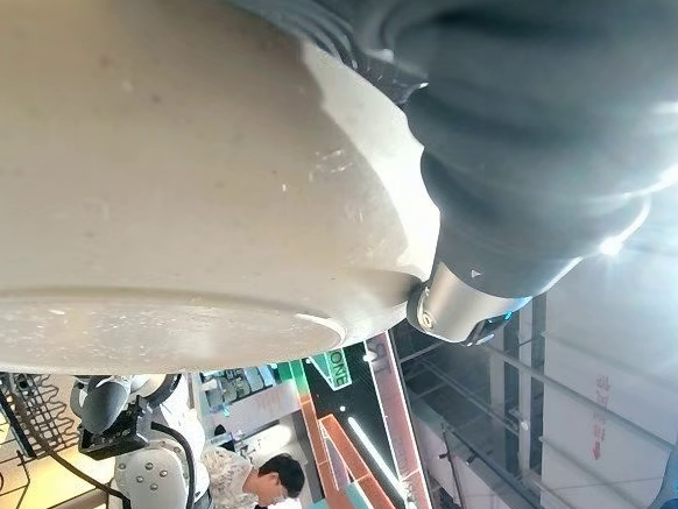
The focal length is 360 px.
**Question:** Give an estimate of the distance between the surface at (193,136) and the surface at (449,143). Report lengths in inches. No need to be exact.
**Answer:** roughly 2 in

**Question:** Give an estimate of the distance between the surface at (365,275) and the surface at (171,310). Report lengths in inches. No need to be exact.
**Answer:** roughly 2 in

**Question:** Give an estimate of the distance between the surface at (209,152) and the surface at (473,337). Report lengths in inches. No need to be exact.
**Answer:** roughly 4 in

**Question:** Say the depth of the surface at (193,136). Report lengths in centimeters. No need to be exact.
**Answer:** It's 8 cm away.

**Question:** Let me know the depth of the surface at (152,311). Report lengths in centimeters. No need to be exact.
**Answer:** Around 10 cm.

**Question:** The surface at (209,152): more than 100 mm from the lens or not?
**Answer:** No

